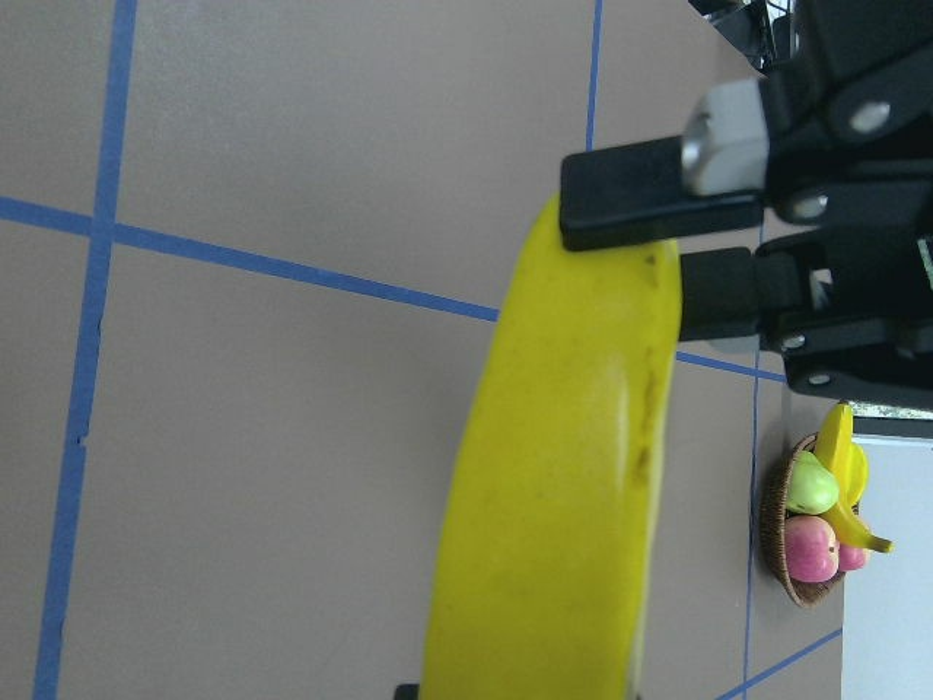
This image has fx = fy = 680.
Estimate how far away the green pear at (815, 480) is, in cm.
88.9
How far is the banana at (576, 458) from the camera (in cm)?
12.9
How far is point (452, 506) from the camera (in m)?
0.129
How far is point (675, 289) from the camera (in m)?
0.137
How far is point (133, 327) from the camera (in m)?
0.339
